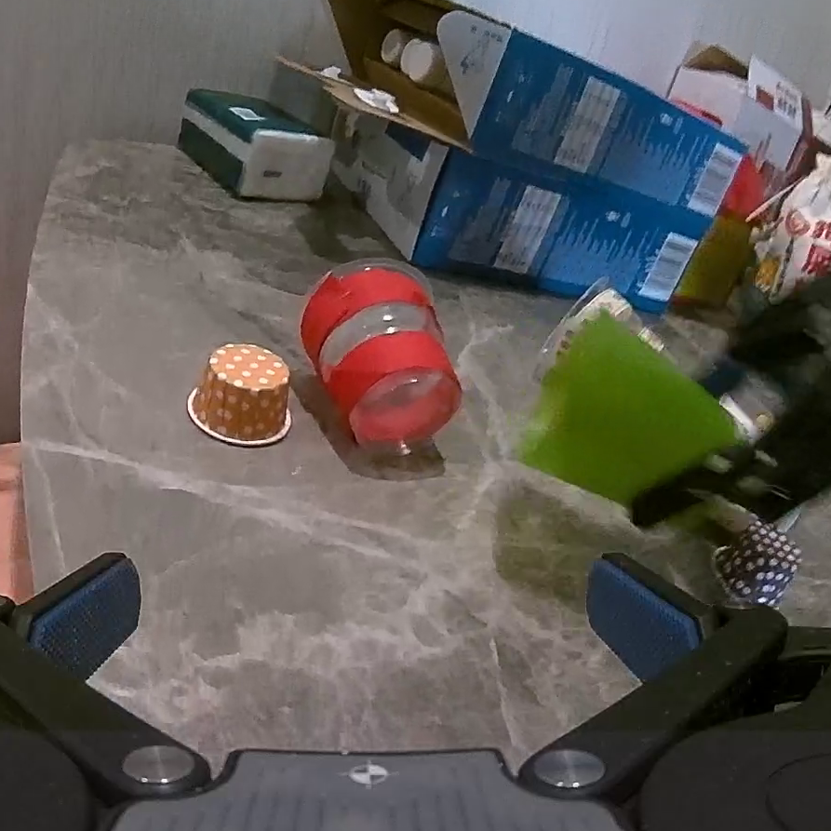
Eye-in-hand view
In image terms, which way, right or left, should the gripper shift to go from the upside-down orange dotted paper cup at x=244, y=391 over to the dark dotted cup at x=758, y=560?
=> right
From the camera's view, which side of the dark dotted cup at x=758, y=560 faces away from the upside-down orange dotted paper cup at x=244, y=391, right or left, so a sideways reach there won't hit the upside-down orange dotted paper cup at x=244, y=391?
=> right
Say someone nudges the small green-white box at x=261, y=154 straight away from the middle of the picture. Would it slide left or right?
=> left
If I push the green cup at x=628, y=414 from its left side, will it move away from the centre or toward the centre of the photo?
=> away from the centre
To find the green cup at x=628, y=414 in a copy of this photo flipped top-to-bottom, should you look on the left or right?
=> right
